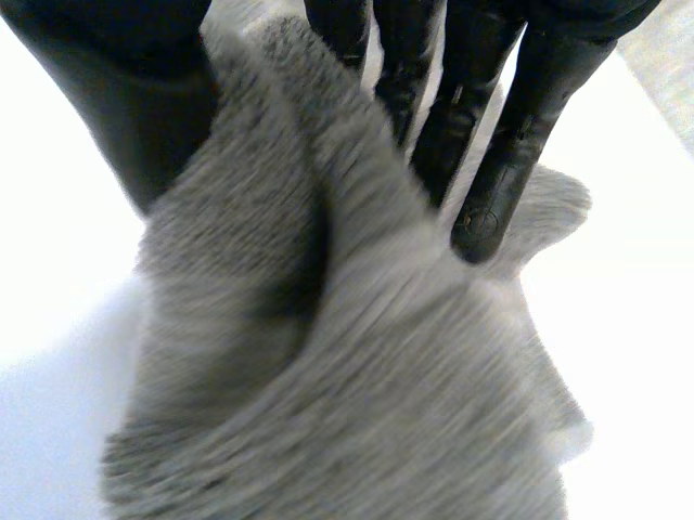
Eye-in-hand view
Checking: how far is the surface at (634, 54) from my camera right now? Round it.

Roughly 58 centimeters

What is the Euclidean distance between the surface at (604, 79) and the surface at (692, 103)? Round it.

Roughly 14 centimeters

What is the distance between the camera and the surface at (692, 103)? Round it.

Roughly 55 centimeters

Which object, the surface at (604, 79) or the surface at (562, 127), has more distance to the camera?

The surface at (604, 79)

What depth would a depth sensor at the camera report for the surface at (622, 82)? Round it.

Roughly 54 centimeters

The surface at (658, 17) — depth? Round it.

Roughly 56 centimeters

